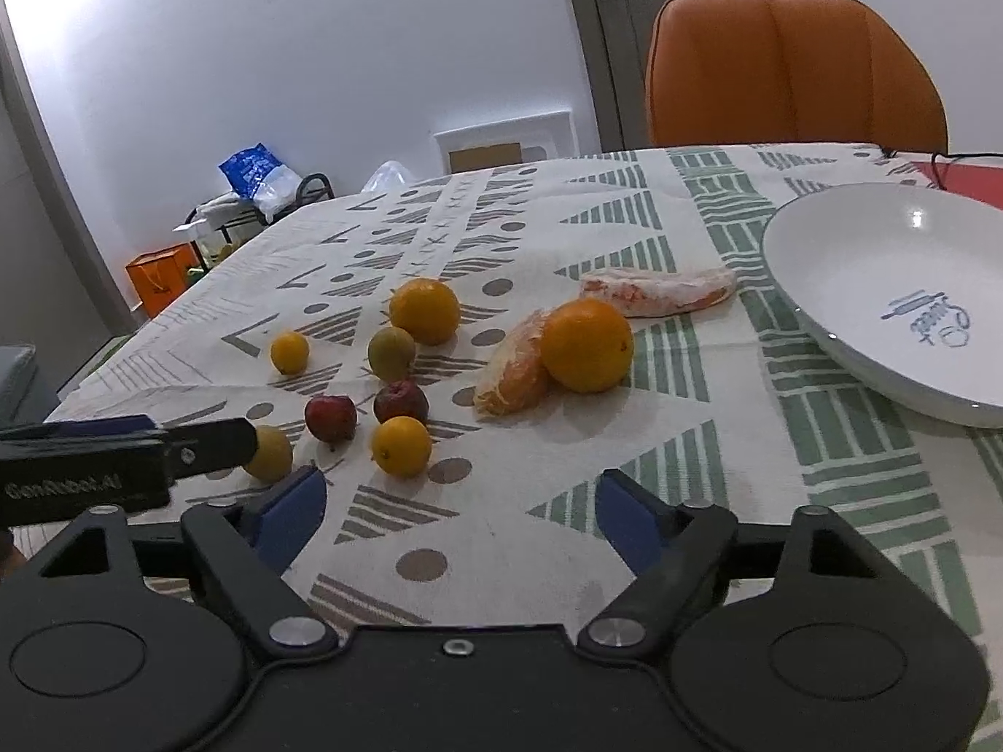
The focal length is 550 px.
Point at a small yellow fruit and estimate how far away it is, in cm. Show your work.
Pixel: (400, 444)
Opposite edges: (401, 416), (401, 477)
Apparent span = 477 - 416 = 61 px
Real span ≈ 2.6 cm
Distance from the camera = focal length · real span / apparent span = 550 · 2.6 / 61 = 23.4 cm
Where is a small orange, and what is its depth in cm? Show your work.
Pixel: (587, 342)
Opposite edges: (586, 298), (586, 392)
Apparent span = 392 - 298 = 94 px
Real span ≈ 4.1 cm
Distance from the camera = focal length · real span / apparent span = 550 · 4.1 / 94 = 24.0 cm
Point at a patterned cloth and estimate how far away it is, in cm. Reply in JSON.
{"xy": [732, 411], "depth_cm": 20.4}
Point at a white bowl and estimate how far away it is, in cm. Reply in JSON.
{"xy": [907, 283], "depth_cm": 22.5}
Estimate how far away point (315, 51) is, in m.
1.683
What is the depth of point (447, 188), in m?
0.542
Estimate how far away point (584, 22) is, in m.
1.423
